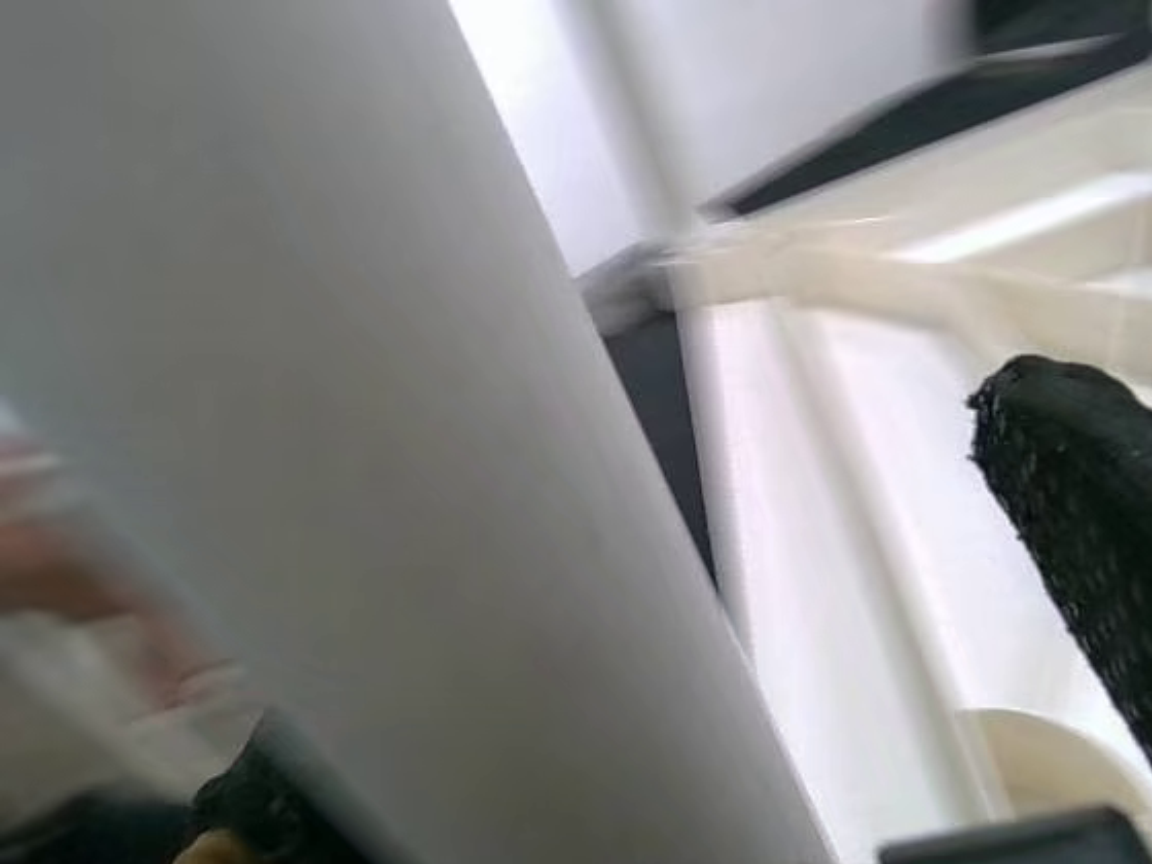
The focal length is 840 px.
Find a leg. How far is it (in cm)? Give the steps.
Pixel: (410, 451)
Endpoints: (140, 556), (599, 348)
Span in pixels = sqrt((599 - 140)**2 + (556 - 348)**2) = 504 px
Real span ~ 3.9 cm
Distance = focal length * real span / span in pixels = 840 * 3.9 / 504 = 6.5 cm
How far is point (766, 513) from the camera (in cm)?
29.7
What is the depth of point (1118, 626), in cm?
7.3
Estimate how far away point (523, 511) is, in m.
0.07
